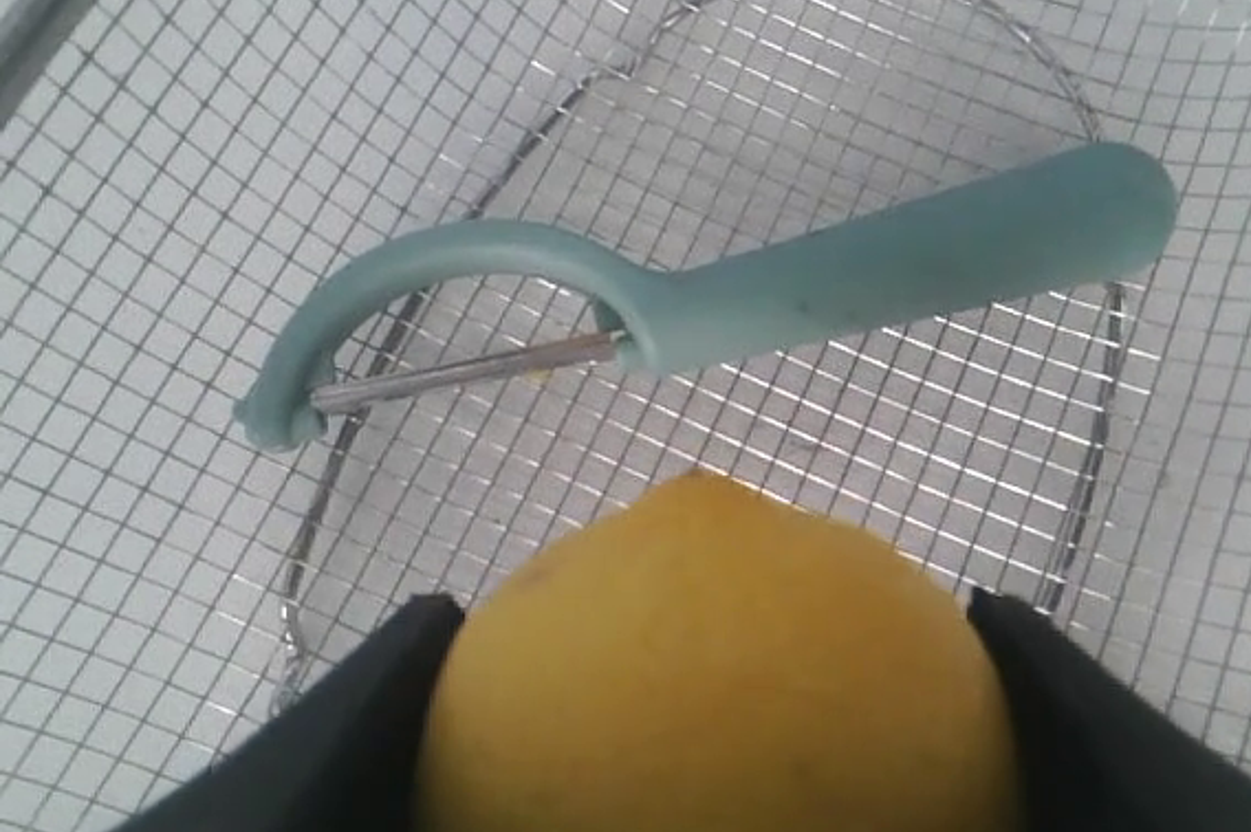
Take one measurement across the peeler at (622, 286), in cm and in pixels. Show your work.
Real span ≈ 15.3 cm
Endpoints: (267, 356), (1168, 180)
Span in the image = sqrt((1168 - 267)^2 + (356 - 180)^2) = 918 px
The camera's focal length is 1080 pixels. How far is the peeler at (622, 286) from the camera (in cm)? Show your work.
Distance from the camera = focal length * real span / span in the image = 1080 * 15.3 / 918 = 18.0 cm
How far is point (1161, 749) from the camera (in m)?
0.08
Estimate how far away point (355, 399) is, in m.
0.19
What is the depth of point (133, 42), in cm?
16.5
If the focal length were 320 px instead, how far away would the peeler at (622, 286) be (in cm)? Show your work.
Distance from the camera = focal length * real span / span in the image = 320 * 15.3 / 918 = 5.3 cm
